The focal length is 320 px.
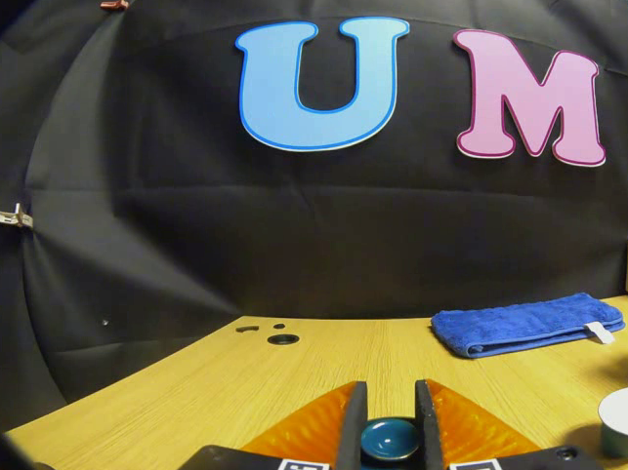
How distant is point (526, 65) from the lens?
1.414 feet

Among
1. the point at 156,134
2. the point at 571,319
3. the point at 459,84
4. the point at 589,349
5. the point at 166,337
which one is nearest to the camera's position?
the point at 589,349

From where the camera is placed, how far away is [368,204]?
1.809ft

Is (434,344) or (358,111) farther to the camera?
(358,111)

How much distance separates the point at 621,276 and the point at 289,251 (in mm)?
807

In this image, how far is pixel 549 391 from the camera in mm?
220

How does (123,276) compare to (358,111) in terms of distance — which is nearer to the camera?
(358,111)

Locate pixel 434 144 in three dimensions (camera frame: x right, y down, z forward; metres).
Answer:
(0.208, -0.188, 0.509)

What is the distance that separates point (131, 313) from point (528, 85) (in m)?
0.983

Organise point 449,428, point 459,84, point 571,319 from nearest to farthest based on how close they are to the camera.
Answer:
1. point 449,428
2. point 571,319
3. point 459,84

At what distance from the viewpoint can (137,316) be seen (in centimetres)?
59.1

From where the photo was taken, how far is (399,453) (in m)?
0.085

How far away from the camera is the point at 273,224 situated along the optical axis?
0.583 metres

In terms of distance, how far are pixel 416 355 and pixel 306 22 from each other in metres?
0.696

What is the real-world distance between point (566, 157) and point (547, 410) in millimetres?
556

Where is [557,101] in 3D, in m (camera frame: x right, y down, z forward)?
(0.469, -0.323, 0.437)

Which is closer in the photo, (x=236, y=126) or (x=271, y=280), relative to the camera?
(x=236, y=126)

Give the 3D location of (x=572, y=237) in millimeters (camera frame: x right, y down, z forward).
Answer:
(546, 3, 500)

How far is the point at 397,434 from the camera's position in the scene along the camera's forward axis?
9.6cm

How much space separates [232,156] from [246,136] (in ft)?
0.161

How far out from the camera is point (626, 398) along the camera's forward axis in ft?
0.351

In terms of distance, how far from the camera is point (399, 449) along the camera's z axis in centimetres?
8.8

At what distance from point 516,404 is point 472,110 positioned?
1.770 feet
